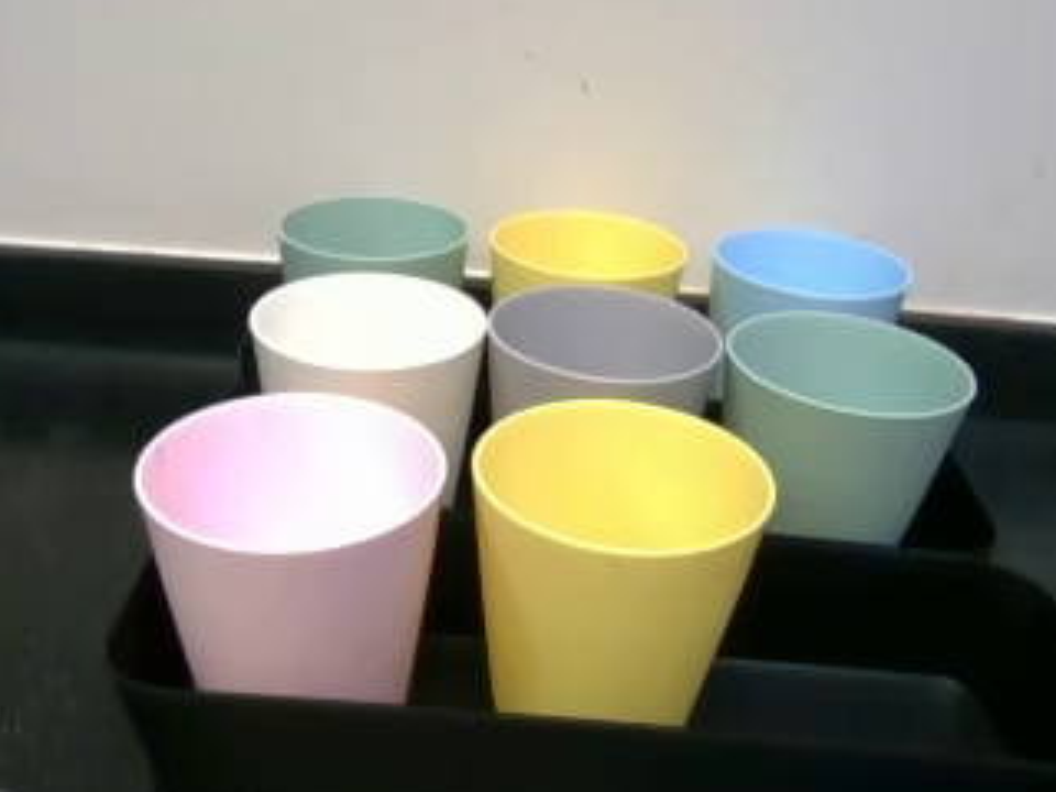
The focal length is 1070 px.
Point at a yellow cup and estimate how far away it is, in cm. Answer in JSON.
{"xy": [625, 490], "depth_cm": 29.9}
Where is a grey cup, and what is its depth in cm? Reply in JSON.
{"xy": [589, 341], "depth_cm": 37.2}
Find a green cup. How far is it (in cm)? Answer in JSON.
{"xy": [384, 235], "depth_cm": 43.7}
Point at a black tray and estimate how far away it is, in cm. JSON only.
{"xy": [796, 760], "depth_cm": 26.8}
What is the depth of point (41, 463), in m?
0.427
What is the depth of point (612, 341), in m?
0.371
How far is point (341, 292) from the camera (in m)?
0.369
